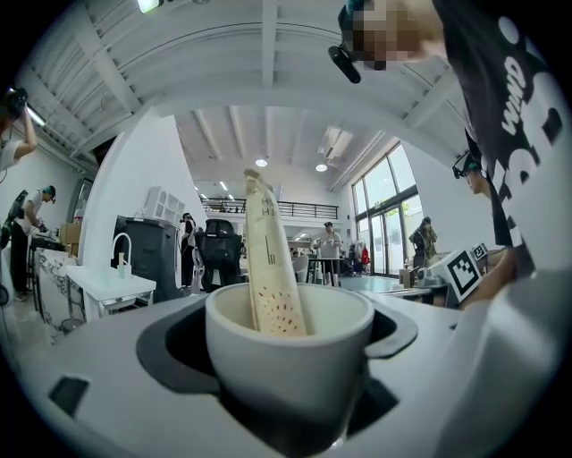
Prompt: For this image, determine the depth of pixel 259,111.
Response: 13.7 feet

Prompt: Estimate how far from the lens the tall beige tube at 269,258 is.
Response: 0.3 feet

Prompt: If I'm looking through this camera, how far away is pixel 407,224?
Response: 10.9 feet

